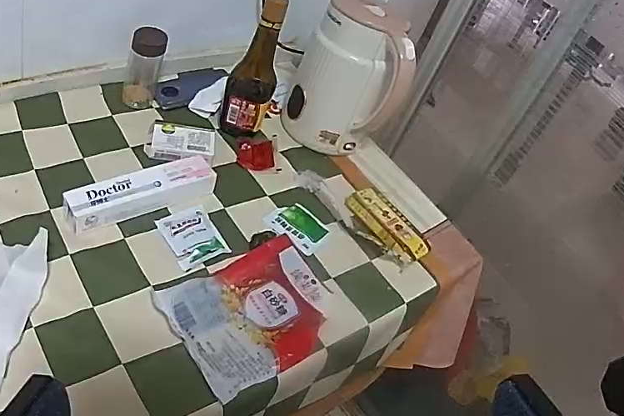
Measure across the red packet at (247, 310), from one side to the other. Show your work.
Real size: about 14.4 cm
Edge pixels: (223, 268), (283, 370)
Size in pixels = sqrt((283 - 223)^2 + (370 - 268)^2) = 118 px
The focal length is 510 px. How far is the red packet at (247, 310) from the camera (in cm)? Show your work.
Depth = focal length * real size / size in pixels = 510 * 14.4 / 118 = 62.2 cm
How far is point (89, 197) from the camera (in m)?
0.605
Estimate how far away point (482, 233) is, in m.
0.915
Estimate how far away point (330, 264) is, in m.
0.687
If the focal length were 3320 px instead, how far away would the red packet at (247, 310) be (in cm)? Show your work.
Depth = focal length * real size / size in pixels = 3320 * 14.4 / 118 = 405.2 cm
